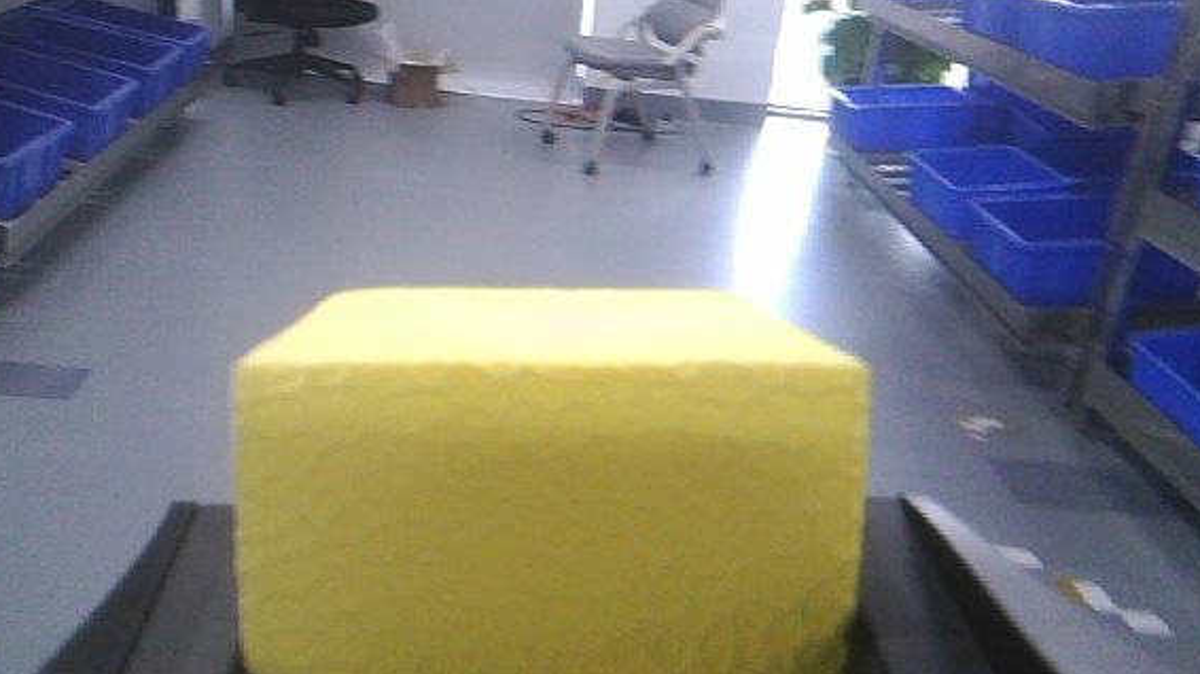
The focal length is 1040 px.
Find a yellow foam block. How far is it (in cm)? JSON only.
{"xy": [550, 490], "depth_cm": 8.2}
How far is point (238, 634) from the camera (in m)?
0.09
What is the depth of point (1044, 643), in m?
0.08
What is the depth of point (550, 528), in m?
0.08
